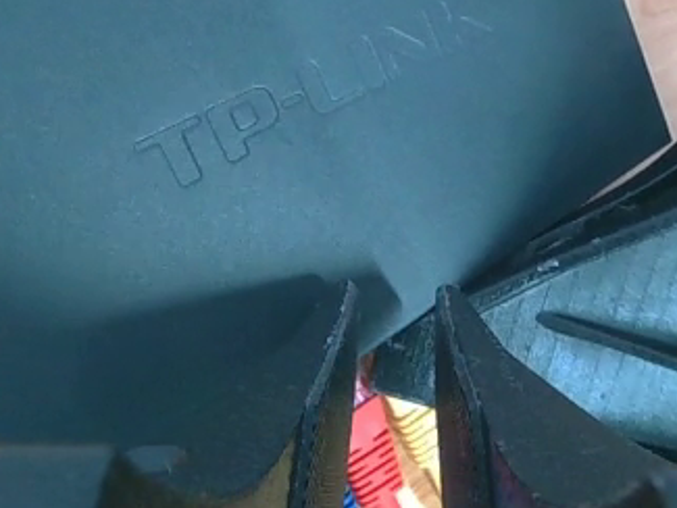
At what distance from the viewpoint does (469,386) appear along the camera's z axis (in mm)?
95

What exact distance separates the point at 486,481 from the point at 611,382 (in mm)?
107

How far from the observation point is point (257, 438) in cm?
8.1

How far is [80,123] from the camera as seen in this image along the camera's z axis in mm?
130

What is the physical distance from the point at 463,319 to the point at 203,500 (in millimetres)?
80

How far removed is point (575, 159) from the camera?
0.582ft

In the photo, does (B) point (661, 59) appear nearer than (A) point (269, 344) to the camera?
No

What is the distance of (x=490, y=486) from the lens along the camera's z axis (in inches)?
2.43

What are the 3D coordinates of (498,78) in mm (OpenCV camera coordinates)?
(34, -37, 167)

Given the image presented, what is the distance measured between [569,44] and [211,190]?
0.088m

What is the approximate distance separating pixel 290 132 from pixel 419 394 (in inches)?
2.43

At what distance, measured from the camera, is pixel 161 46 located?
135mm

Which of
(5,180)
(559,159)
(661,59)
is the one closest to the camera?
(5,180)

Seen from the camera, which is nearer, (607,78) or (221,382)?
(221,382)

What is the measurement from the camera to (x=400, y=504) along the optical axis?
19.1 cm

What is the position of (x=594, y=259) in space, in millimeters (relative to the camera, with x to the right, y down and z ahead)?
(50, 1, 156)

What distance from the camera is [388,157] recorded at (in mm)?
156
